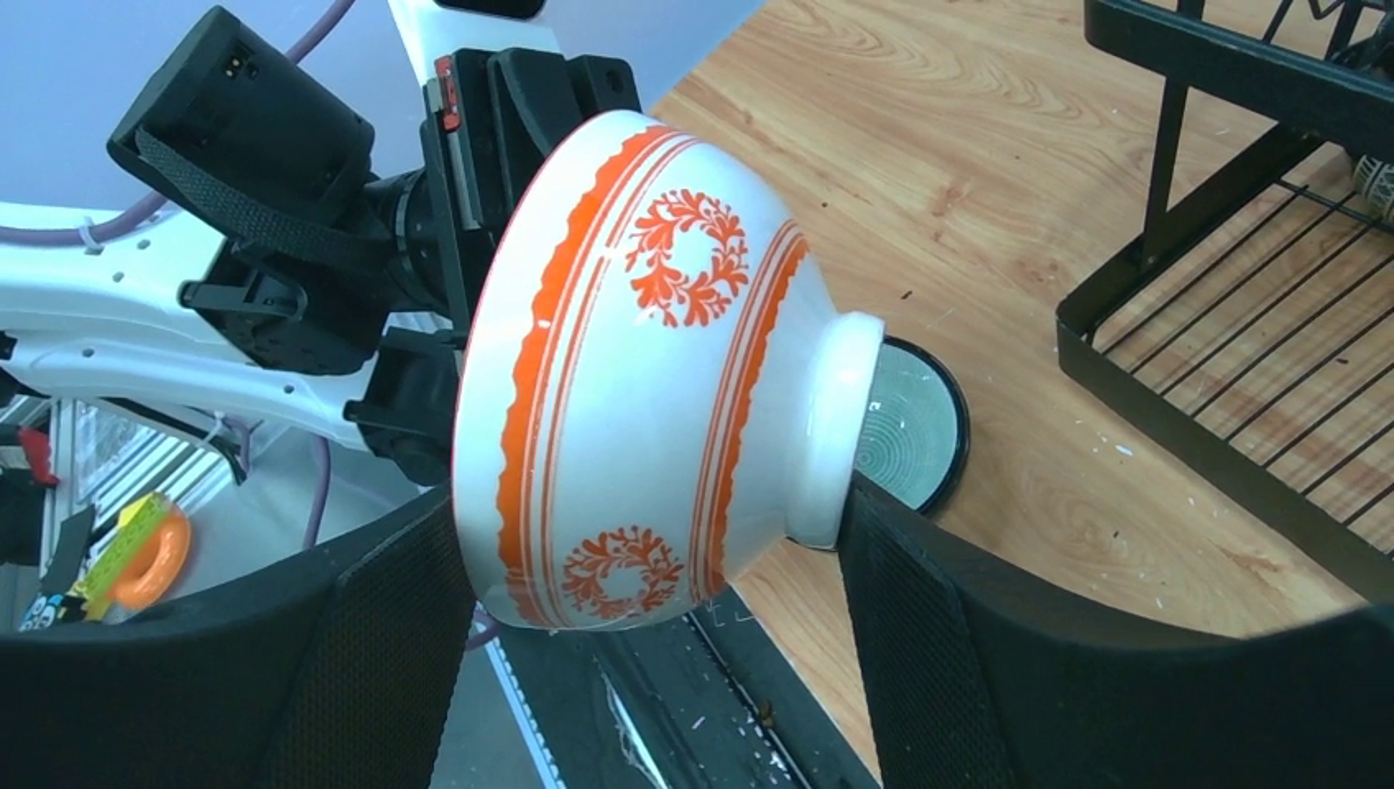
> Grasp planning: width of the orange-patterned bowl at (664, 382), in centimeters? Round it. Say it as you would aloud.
seven centimetres
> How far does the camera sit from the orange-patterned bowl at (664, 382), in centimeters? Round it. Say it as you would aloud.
eleven centimetres
